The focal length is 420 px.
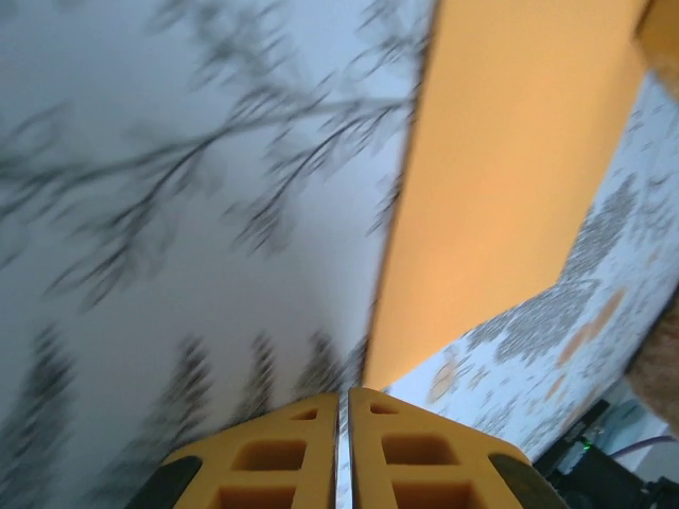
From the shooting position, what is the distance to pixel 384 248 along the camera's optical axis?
8.0 cm

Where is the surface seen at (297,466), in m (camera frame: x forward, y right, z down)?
(0.072, -0.006, 0.037)

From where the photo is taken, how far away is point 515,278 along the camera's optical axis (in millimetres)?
130

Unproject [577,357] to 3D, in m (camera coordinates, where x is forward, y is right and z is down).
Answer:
(0.259, 0.152, 0.065)

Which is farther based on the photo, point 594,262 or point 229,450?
point 594,262

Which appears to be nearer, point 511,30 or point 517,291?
point 511,30

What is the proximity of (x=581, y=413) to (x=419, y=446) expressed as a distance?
1.361 feet

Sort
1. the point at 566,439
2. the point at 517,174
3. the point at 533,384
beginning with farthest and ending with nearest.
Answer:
the point at 566,439
the point at 533,384
the point at 517,174

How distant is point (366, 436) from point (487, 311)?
0.073 m

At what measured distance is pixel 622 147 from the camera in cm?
13.8

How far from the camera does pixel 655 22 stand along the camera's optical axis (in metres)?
0.102

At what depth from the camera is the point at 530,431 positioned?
0.273 meters

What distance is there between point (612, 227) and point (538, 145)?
0.335 feet

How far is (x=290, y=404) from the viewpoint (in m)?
0.082

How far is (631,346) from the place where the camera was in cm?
41.3

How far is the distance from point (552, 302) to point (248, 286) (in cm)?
14.7

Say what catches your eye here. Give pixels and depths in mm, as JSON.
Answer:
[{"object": "paper", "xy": [499, 180], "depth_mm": 95}]

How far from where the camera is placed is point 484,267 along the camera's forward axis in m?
0.112
